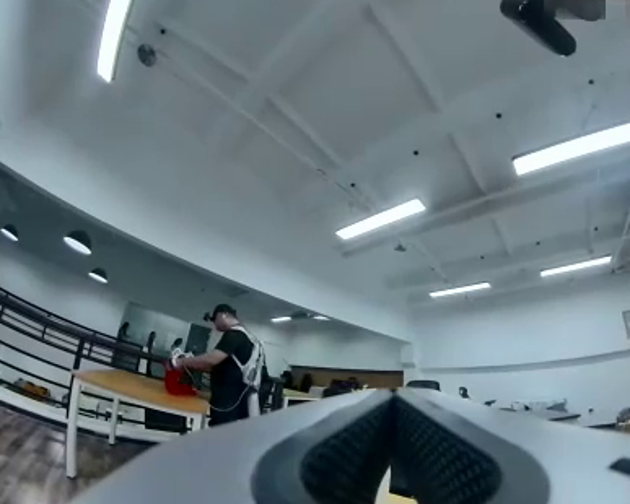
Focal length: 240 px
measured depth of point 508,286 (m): 3.816
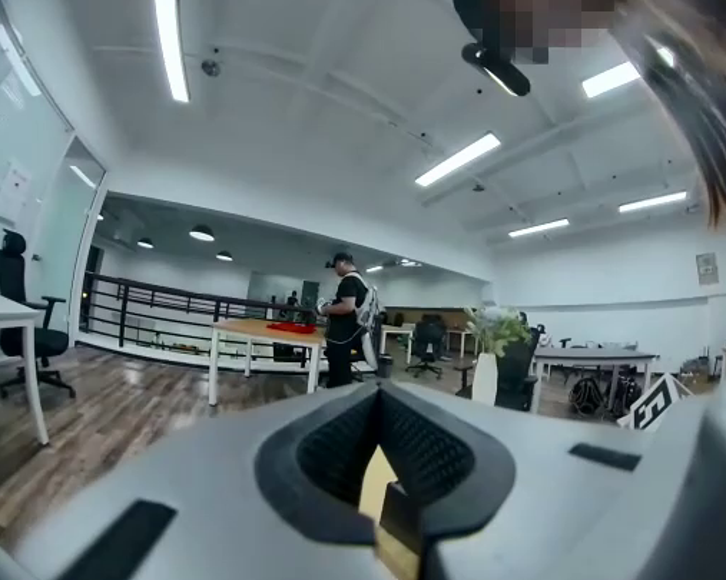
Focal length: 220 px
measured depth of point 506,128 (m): 2.070
